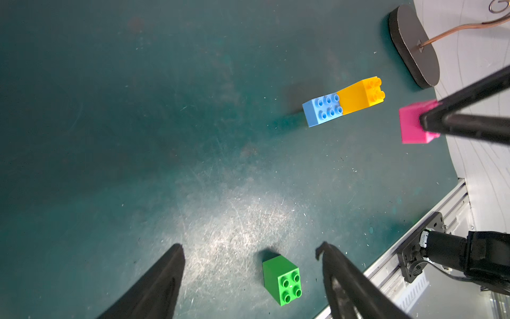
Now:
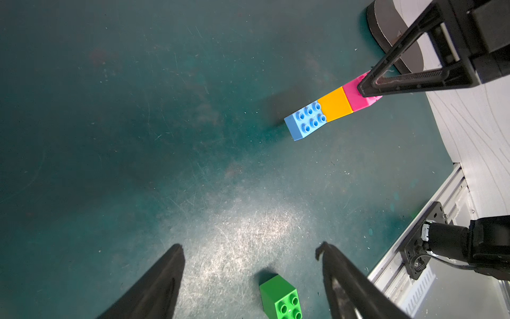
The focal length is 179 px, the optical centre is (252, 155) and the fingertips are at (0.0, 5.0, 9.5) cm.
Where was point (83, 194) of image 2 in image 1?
[112, 150]
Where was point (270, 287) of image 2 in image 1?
[272, 265]
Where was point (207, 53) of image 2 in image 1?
[235, 35]
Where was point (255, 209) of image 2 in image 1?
[265, 190]
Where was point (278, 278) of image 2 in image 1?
[281, 258]
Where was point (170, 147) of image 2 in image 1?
[194, 120]
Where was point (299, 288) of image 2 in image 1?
[300, 269]
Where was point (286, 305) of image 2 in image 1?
[289, 281]
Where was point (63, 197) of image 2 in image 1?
[95, 150]
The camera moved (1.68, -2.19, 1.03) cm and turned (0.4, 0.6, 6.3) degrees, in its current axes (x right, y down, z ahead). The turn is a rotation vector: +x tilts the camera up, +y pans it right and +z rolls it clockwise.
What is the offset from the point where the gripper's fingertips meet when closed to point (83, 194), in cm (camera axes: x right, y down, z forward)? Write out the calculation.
Same point in image 1: (112, 150)
Lens distortion: small, but non-square pixels can throw off triangulation
Depth: about 16.6 cm
Right of the camera: about -15.8 cm
Down from the camera: about 3.4 cm
Offset = (right, down, depth) - fingertips = (-15.8, 3.4, 16.6) - (0.0, 5.0, 9.5) = (-15.8, -1.6, 7.1) cm
Between the fingers? no
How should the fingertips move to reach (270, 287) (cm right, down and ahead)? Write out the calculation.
Same point in image 1: (272, 265)
Lens distortion: small
Corrected for the turn = (272, 265) rotated by (-0.4, -0.6, -6.3) degrees = (282, 264)
Disparity in y = 264 - 287 = -23 px
Pixels from centre = 264 - 155 = 109 px
Depth = (focal length * move down - pixels from centre * move ahead) / disparity = (179 * (-2.19) - 109 * 1.03) / (-23) = (-392.01 - 112.27) / (-23) = -504.28 / (-23) = 21.9 cm
Right of the camera: about 2.1 cm
Down from the camera: about 15.2 cm
Offset = (right, down, depth) - fingertips = (2.1, 15.2, 21.9) - (0.0, 5.0, 9.5) = (2.1, 10.2, 12.4) cm
Between the fingers? no
